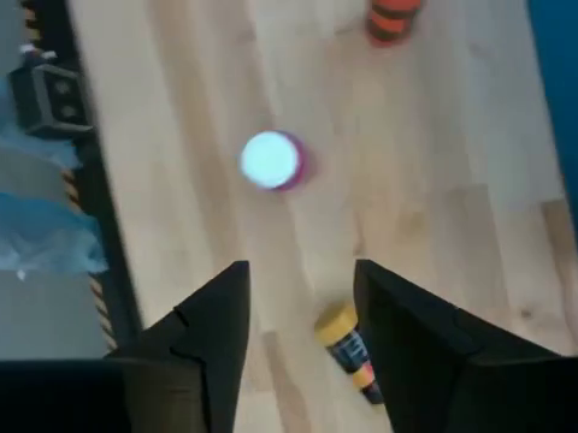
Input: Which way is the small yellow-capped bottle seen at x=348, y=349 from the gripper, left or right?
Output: right
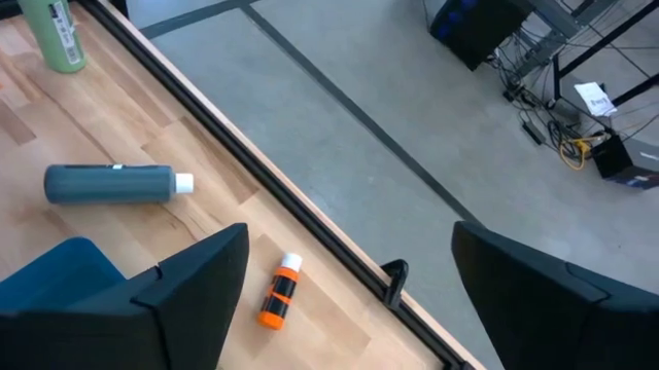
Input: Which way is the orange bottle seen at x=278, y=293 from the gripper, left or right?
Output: left
